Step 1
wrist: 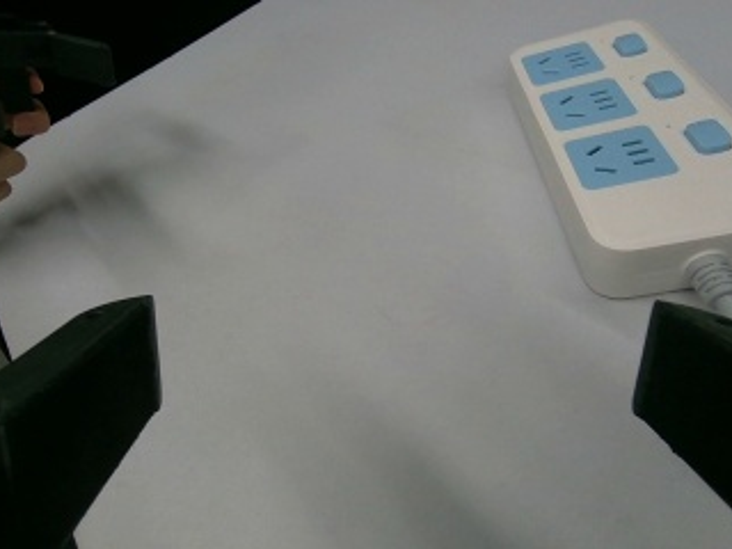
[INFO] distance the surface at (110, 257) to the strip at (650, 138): 302 millimeters
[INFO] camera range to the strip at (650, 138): 205 millimeters
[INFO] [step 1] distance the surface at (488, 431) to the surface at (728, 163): 132 millimeters
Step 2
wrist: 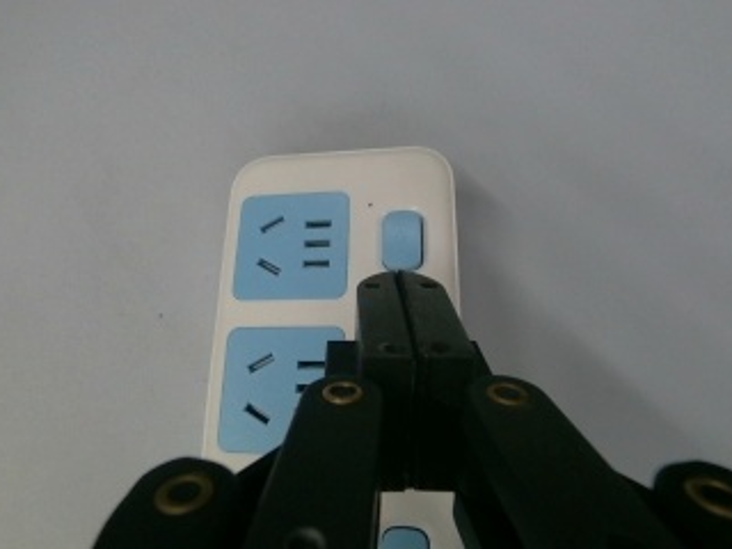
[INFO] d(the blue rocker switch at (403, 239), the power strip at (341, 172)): 30 millimeters
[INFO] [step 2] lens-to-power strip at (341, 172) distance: 153 millimeters
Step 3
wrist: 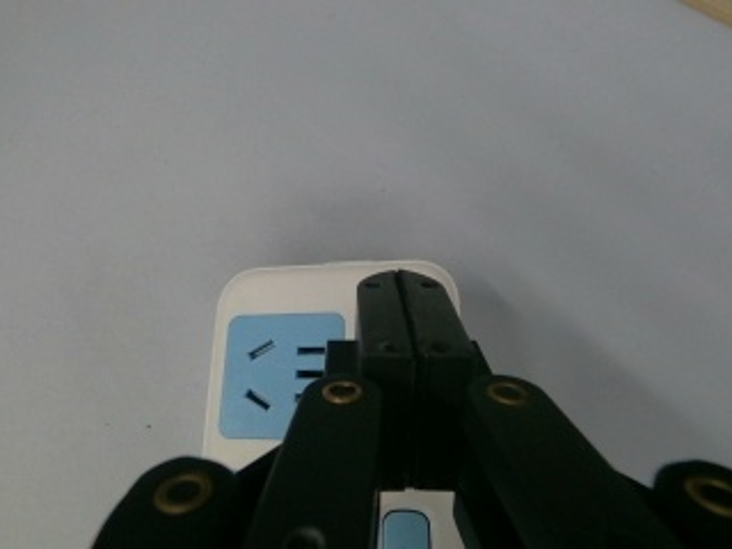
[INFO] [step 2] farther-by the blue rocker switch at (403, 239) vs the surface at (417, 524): 39 millimeters
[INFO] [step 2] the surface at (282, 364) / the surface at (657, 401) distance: 109 millimeters
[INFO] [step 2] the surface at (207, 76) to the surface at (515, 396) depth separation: 140 millimeters
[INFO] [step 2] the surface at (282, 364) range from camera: 135 millimeters
